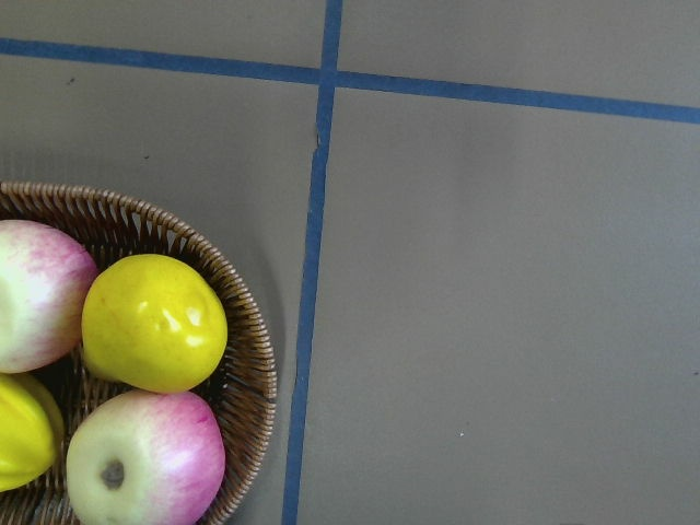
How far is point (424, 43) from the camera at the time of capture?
0.32m

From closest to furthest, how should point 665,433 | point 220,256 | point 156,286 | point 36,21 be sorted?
point 156,286
point 220,256
point 36,21
point 665,433

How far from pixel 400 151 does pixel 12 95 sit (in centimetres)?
24.5

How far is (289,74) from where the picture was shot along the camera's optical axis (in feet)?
1.04

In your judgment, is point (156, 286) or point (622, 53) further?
point (622, 53)

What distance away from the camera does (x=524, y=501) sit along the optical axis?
0.35 meters

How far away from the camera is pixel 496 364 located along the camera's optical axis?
0.34 meters

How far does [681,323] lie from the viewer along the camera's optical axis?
1.117 ft

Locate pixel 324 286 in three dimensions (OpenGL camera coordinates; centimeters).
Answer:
(-1.8, -1.7, -33.1)

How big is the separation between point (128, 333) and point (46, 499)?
0.16 metres

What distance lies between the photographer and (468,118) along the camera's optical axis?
1.060ft

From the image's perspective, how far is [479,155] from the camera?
325 millimetres

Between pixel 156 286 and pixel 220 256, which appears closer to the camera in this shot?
pixel 156 286

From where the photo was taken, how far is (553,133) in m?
0.33

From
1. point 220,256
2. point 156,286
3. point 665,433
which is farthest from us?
point 665,433

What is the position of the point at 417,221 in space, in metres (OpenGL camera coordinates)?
(0.043, 0.026, -0.329)

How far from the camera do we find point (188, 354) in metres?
0.26

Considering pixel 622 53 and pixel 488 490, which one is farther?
pixel 488 490

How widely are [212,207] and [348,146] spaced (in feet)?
0.31

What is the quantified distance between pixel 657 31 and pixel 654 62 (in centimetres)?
2.0

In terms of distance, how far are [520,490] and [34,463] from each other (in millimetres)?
303

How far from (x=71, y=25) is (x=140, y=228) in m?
0.14

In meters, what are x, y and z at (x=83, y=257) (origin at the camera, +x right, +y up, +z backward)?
(-0.148, 0.002, -0.280)
